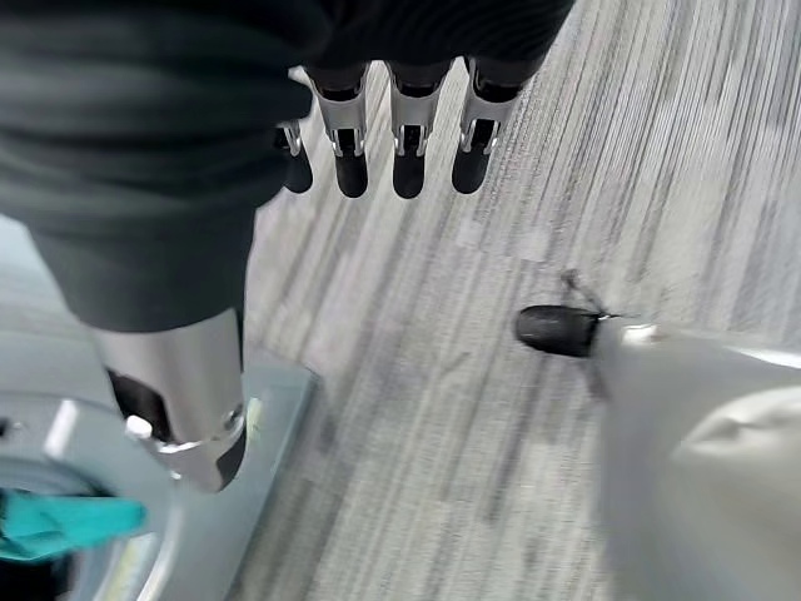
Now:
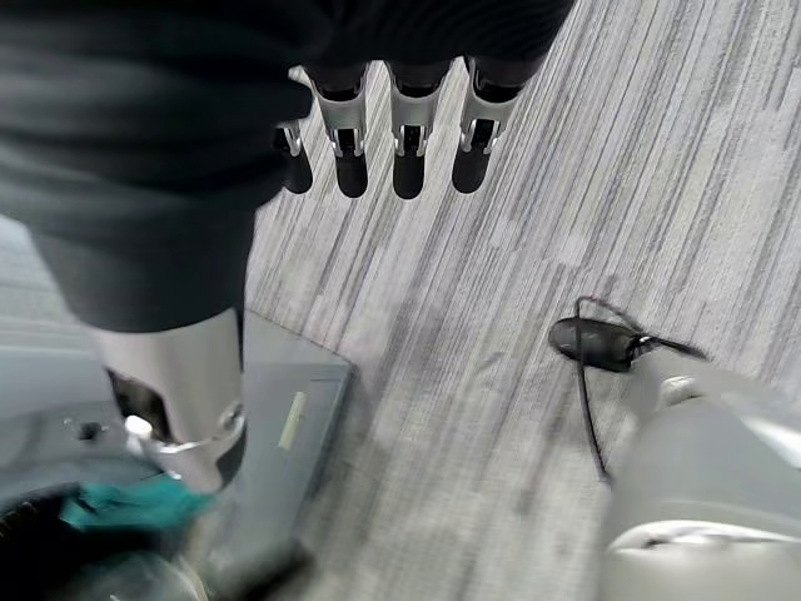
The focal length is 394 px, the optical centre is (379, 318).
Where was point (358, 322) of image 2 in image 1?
[321, 328]
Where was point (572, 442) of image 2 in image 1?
[541, 440]
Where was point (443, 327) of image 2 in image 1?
[409, 330]
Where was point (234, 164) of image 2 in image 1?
on the gripper
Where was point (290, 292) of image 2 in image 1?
[252, 303]
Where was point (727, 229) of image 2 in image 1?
[680, 218]
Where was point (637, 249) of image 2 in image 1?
[596, 242]
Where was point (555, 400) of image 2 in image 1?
[522, 396]
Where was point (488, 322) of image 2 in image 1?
[452, 321]
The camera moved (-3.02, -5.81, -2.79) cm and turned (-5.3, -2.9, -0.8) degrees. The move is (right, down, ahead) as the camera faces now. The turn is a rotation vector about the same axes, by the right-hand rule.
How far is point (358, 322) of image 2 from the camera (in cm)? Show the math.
Match in image 1: (321, 328)
Lens distortion: small
With the camera's turn undone = (321, 328) rotated by (5.3, 2.9, 0.8) degrees = (341, 291)
Parallax in y = 291 - 322 = -31 px
Pixels from centre = 291 - 318 = -27 px
Depth = (focal length * move down - pixels from centre * move ahead) / parallax = (394 * (-5.81) - (-27) * (-2.79)) / (-31) = (-2289.14 - 75.33) / (-31) = -2364.47 / (-31) = 76.3 cm
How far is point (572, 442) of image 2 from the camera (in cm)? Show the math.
Match in image 1: (541, 440)
Lens distortion: small
With the camera's turn undone = (541, 440) rotated by (5.3, 2.9, 0.8) degrees = (559, 406)
Parallax in y = 406 - 442 = -36 px
Pixels from centre = 406 - 318 = 88 px
Depth = (focal length * move down - pixels from centre * move ahead) / parallax = (394 * (-5.81) - 88 * (-2.79)) / (-36) = (-2289.14 - (-245.52)) / (-36) = -2043.62 / (-36) = 56.8 cm
